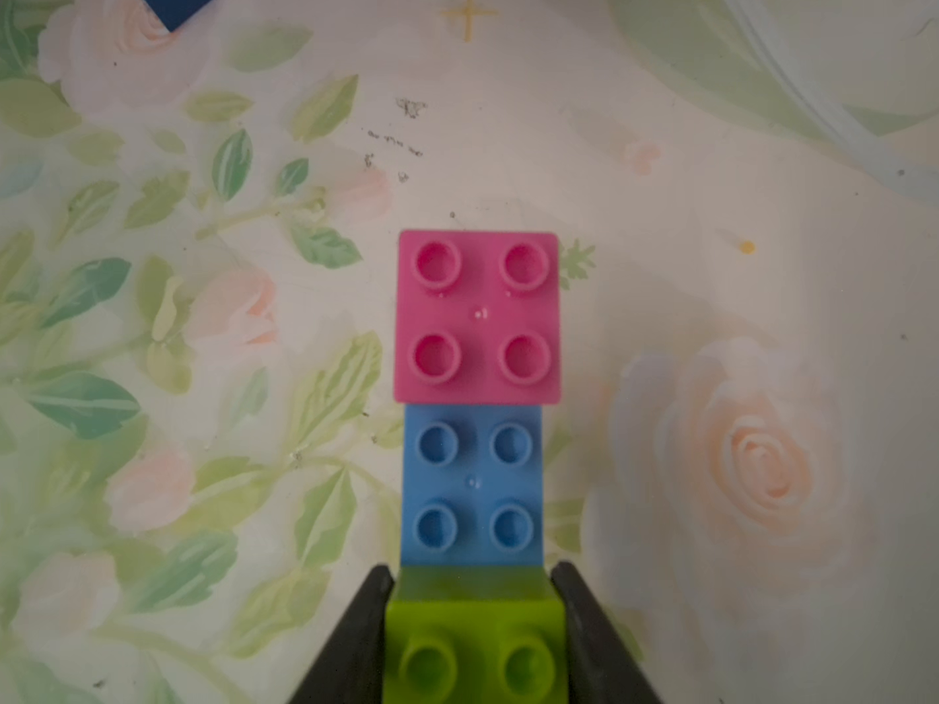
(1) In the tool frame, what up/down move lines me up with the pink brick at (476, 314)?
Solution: Move the gripper 0.047 metres up.
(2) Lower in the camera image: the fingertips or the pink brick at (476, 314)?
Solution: In the camera image, the fingertips appear lower than the pink brick at (476, 314).
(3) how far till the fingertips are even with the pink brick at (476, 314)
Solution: Something like 0.025 metres.
